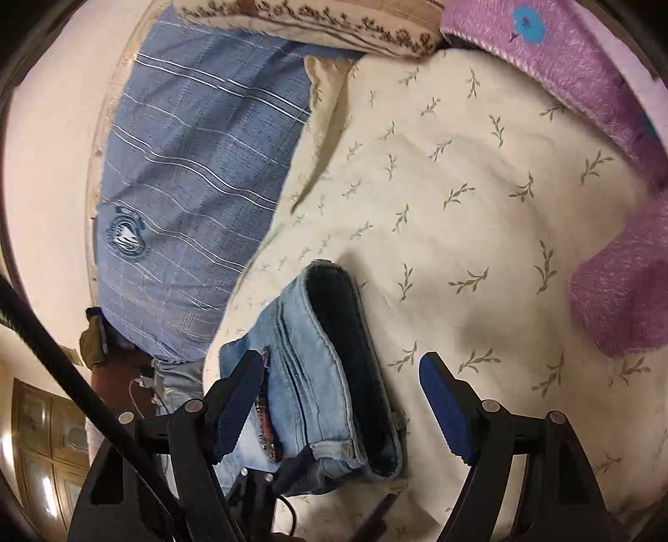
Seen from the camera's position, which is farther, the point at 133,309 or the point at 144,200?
the point at 133,309

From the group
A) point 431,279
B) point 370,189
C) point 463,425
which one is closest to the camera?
point 463,425

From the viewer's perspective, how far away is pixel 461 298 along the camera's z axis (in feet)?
0.517

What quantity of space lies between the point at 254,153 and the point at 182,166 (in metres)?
0.133

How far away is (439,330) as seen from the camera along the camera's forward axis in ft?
0.548

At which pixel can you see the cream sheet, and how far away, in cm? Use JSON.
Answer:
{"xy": [459, 217], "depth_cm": 16.5}

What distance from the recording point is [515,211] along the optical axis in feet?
0.433

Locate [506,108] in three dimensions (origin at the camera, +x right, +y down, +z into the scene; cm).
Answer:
(12.8, -13.3, 13.1)

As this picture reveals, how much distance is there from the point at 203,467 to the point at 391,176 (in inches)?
9.64

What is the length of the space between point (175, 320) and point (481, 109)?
73.9 centimetres

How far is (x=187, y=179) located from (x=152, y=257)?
0.732 ft

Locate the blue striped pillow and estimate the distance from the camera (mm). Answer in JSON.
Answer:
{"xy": [196, 175], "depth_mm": 354}

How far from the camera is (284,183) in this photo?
377 millimetres

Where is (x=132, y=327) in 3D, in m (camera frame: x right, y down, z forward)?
(-0.655, 0.142, 0.622)

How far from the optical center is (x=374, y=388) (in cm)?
18.7

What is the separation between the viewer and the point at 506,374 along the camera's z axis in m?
0.125

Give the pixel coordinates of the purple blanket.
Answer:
(585, 84)

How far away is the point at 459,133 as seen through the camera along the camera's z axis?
6.60 inches

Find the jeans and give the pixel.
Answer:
(321, 367)

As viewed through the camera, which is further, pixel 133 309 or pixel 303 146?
pixel 133 309

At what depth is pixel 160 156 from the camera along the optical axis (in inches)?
12.51
